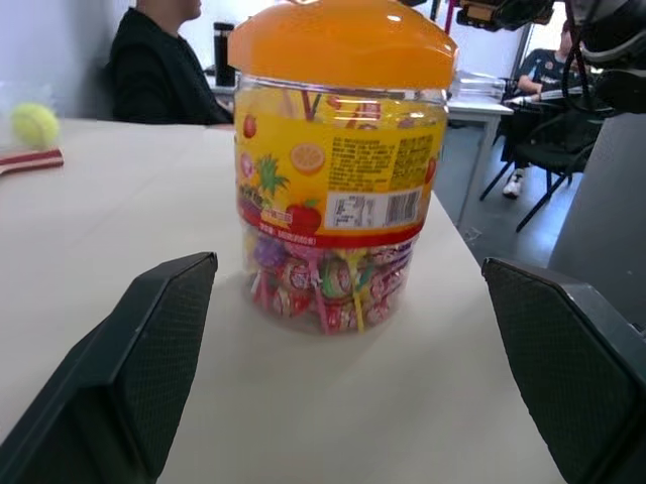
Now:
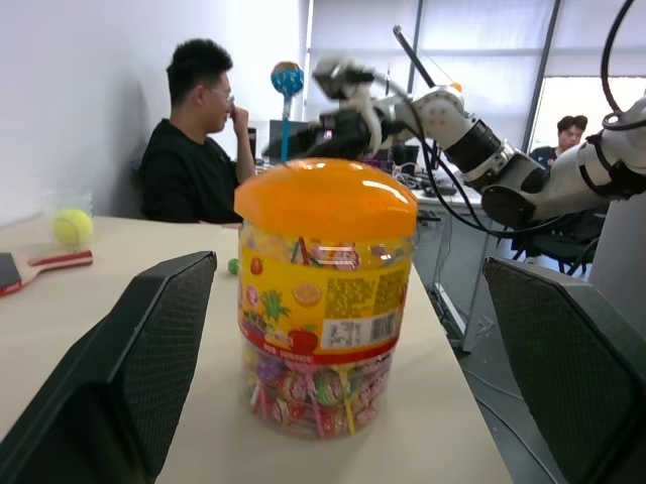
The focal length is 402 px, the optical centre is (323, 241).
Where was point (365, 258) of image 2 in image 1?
[383, 114]
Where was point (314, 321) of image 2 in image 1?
[316, 193]
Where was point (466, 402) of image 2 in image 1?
[478, 294]
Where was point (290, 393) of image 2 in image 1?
[290, 281]
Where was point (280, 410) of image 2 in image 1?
[280, 300]
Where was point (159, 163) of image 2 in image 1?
[130, 60]
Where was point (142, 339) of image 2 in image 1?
on the gripper
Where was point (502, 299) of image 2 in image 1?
on the gripper
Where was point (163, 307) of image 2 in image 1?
on the gripper
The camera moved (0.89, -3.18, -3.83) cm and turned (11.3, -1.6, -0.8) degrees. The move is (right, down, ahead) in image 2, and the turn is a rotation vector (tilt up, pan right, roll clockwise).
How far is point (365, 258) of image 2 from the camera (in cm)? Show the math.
In image 1: (383, 114)
Lens distortion: small
Corrected for the turn = (383, 114) rotated by (-11.3, 1.6, 0.8) degrees = (393, 198)
Parallax in y = 198 - 258 = -60 px
Pixels from centre = 198 - 241 = -43 px
Depth = (focal length · move down - pixels from centre · move ahead) / parallax = (402 · (-3.18) - (-43) · (-3.83)) / (-60) = (-1278.36 - 164.69) / (-60) = -1443.05 / (-60) = 24.1 cm
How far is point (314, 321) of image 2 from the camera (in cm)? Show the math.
In image 1: (316, 193)
Lens distortion: small
Corrected for the turn = (316, 193) rotated by (-11.3, 1.6, 0.8) degrees = (327, 273)
Parallax in y = 273 - 321 = -48 px
Pixels from centre = 273 - 241 = 32 px
Depth = (focal length · move down - pixels from centre · move ahead) / parallax = (402 · (-3.18) - 32 · (-3.83)) / (-48) = (-1278.36 - (-122.56)) / (-48) = -1155.8 / (-48) = 24.1 cm
